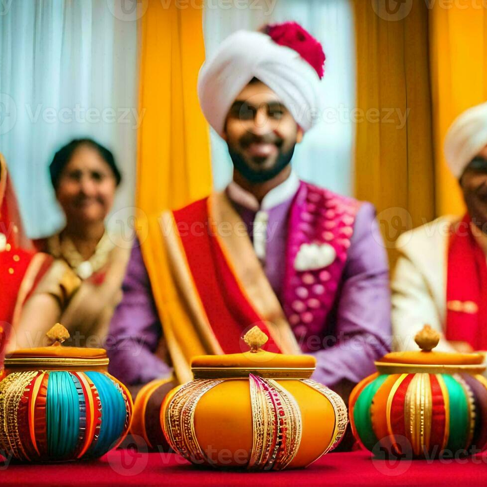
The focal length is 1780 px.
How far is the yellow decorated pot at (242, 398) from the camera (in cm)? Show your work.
Edge pixels: (160, 414), (348, 415)
True span ≈ 32.1 cm
Apparent span = √((348 - 160)² + (415 - 414)²) = 188 px
Depth = focal length · true span / apparent span = 1780 · 32.1 / 188 = 303.9 cm
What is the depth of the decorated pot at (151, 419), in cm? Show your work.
Edge pixels: (160, 379), (151, 450)
True span ≈ 13.9 cm
Apparent span = √((160 - 151)² + (450 - 379)²) = 72 px
Depth = focal length · true span / apparent span = 1780 · 13.9 / 72 = 343.6 cm
